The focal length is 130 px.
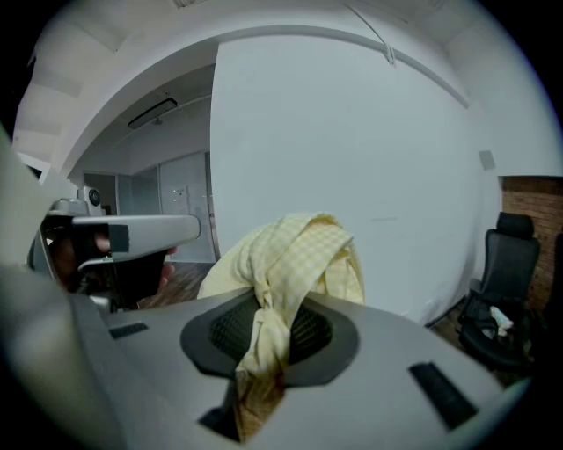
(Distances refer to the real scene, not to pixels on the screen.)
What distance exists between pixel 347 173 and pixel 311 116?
0.26 meters

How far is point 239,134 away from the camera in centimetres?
44.4

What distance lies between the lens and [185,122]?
2.15m

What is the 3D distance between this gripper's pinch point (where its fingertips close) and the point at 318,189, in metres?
0.43

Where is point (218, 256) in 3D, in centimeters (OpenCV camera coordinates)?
(-120.2, 67.6, 266.1)

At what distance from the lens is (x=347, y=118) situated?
16.25 inches

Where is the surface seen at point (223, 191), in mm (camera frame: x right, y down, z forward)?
(-199, -128, 480)

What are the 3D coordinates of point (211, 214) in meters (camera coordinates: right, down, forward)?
(-1.283, -0.213, 2.528)

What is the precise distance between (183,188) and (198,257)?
153.1 centimetres

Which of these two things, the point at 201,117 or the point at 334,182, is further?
the point at 201,117

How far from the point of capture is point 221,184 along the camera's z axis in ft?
1.56

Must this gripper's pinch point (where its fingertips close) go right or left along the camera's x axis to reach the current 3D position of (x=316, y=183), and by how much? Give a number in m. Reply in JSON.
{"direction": "right", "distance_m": 0.157}

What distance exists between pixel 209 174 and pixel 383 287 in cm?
293.8

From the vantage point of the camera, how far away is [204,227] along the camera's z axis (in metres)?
2.57

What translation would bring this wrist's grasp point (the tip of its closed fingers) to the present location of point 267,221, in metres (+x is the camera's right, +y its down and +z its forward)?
(-0.020, -0.066, 0.381)

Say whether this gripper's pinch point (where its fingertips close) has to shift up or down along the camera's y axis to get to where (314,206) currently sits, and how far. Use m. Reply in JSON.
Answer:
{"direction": "up", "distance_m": 0.117}

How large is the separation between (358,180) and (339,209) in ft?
0.46

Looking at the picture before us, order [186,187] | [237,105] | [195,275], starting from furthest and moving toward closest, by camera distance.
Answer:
1. [186,187]
2. [195,275]
3. [237,105]

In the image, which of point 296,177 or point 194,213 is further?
point 194,213

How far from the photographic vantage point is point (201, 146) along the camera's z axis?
2270mm

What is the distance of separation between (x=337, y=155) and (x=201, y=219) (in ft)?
9.04

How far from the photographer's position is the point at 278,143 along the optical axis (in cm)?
44.5

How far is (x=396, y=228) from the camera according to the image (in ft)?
1.52

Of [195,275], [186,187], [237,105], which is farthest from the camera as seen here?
[186,187]

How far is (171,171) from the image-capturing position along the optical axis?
7.837 ft

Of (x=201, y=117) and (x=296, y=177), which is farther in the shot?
(x=201, y=117)

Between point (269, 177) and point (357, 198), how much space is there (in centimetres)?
34.4
